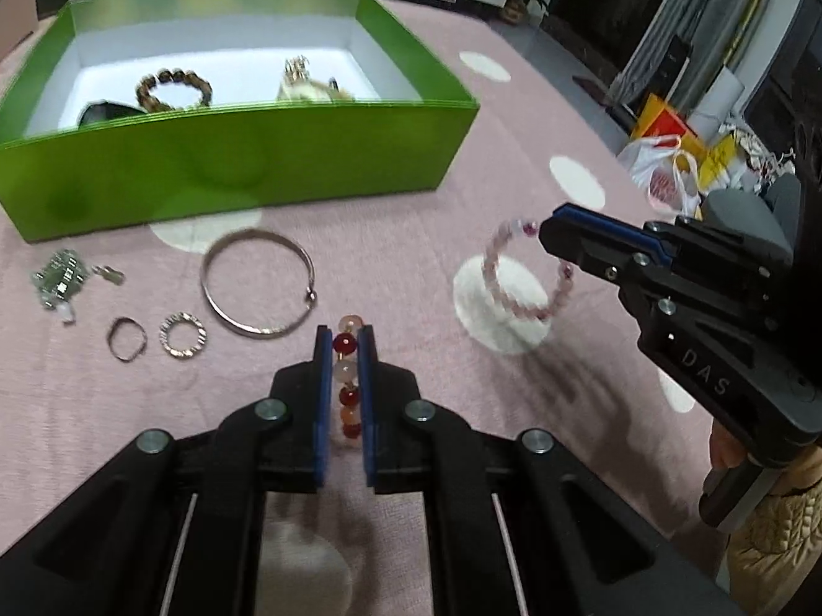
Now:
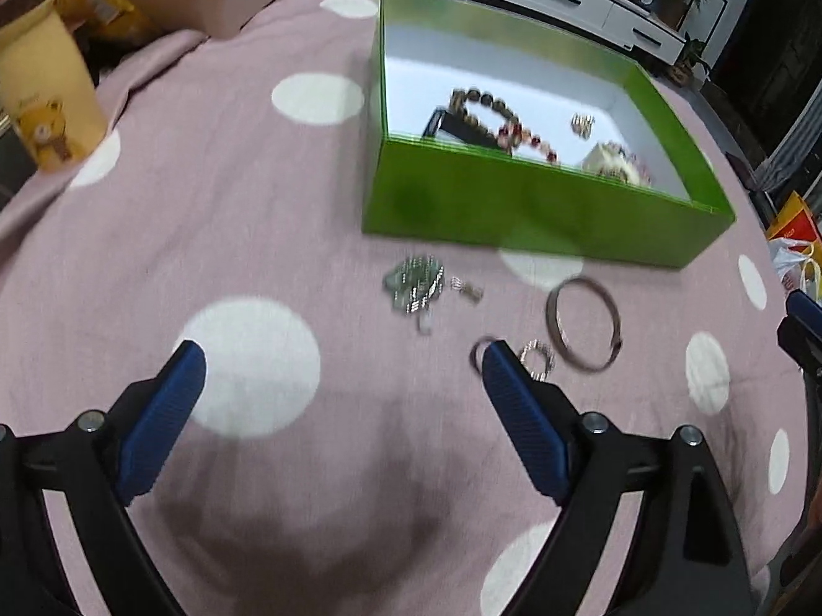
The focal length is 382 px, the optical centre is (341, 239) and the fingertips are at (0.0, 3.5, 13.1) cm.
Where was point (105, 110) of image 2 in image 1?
out of view
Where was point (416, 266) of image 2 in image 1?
[51, 263]
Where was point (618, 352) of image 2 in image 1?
[316, 305]
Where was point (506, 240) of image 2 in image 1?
[168, 210]
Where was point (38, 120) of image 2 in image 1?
out of view
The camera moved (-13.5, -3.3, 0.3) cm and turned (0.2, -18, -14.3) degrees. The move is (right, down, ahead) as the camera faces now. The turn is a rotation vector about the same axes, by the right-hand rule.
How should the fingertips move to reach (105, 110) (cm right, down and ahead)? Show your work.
Match in image 1: out of view, so can't triangulate
Depth ≈ 25.0 cm
Right of the camera ≈ -18.9 cm
Down from the camera ≈ -10.3 cm
Offset = (right, down, depth) - fingertips = (-18.9, -10.3, 25.0) - (0.0, 3.5, 13.1) = (-18.9, -13.8, 11.9) cm
Between the fingers? no
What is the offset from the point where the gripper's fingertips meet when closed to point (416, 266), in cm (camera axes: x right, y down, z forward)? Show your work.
Match in image 1: (51, 263)
Lens distortion: too large to triangulate
Depth ≈ 20.1 cm
Right of the camera = (x - centre x) × depth / focal length = (416 - 341) × 20.1 / 382 = 3.9 cm
Down from the camera = (y - centre y) × depth / focal length = (266 - 239) × 20.1 / 382 = 1.4 cm
Offset = (right, down, depth) - fingertips = (3.9, 1.4, 20.1) - (0.0, 3.5, 13.1) = (3.9, -2.1, 7.0) cm
Between the fingers? no
